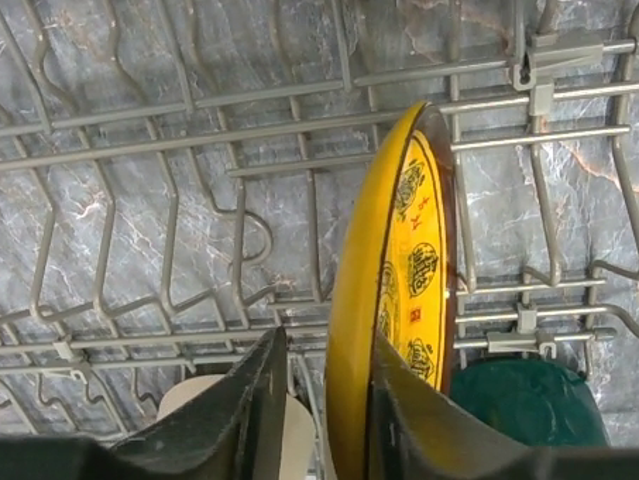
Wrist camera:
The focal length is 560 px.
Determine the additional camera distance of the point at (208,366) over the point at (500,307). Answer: Approximately 4.0 cm.
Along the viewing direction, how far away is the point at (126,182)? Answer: Around 23.7 cm.
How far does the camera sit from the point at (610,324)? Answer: The depth is 25.4 cm.
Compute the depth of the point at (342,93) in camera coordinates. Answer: I'd say 20.7 cm.
